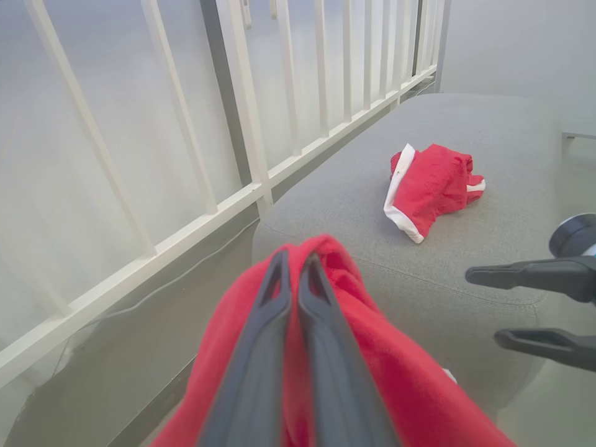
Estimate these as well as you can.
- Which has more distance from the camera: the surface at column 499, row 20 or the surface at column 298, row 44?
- the surface at column 499, row 20
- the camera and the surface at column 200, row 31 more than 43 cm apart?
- yes
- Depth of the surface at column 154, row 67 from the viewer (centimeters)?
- around 88.4 cm
